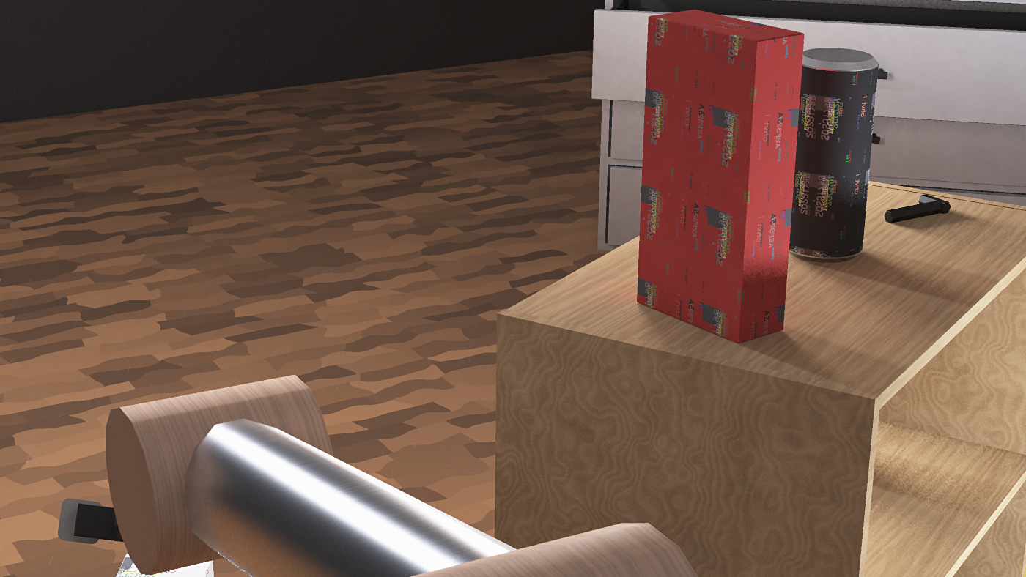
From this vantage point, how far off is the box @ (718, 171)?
~0.977 meters
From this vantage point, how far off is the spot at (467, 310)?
~2.693 meters
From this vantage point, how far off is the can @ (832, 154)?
~1.105 meters
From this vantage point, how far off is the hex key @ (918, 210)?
~1.228 meters
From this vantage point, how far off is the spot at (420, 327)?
~2.621 meters
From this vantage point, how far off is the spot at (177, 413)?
~1.031 meters
